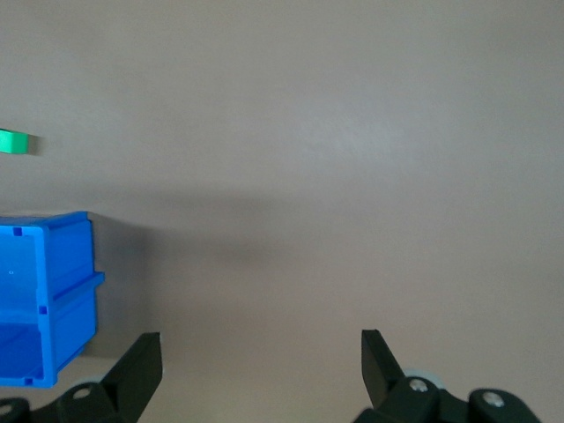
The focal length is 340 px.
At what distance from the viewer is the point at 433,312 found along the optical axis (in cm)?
62.2

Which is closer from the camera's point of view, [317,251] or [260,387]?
[317,251]

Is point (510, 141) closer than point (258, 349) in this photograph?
Yes

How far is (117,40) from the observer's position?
574mm

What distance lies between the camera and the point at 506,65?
1.810ft

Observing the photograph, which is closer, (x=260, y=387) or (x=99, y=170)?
(x=99, y=170)

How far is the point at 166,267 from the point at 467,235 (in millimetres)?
547

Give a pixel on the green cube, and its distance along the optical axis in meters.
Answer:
(16, 141), 0.575 meters

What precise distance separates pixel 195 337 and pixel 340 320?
0.28 metres

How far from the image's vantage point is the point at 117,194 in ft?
2.02

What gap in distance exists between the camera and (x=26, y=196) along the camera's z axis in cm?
62.6

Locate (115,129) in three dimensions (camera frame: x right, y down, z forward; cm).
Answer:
(-29.9, -14.6, 59.8)

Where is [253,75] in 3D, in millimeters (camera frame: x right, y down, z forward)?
(-52, -232, 573)

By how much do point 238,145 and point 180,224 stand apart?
6.98 inches

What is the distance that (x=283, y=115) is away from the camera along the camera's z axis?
0.58 meters

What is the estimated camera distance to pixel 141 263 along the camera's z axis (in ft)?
2.08

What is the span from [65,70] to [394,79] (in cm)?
56.3

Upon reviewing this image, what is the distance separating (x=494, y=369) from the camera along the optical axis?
0.63 m
